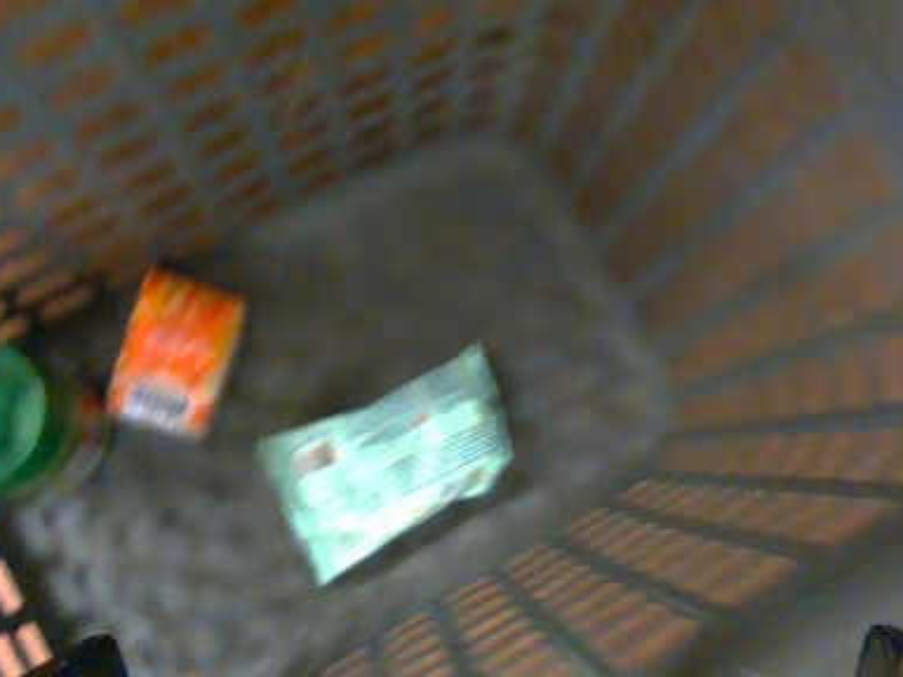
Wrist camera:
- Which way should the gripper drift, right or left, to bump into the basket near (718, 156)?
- right
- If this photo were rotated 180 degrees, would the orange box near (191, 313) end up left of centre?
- no
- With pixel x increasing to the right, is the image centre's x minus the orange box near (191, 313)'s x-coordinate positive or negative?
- positive
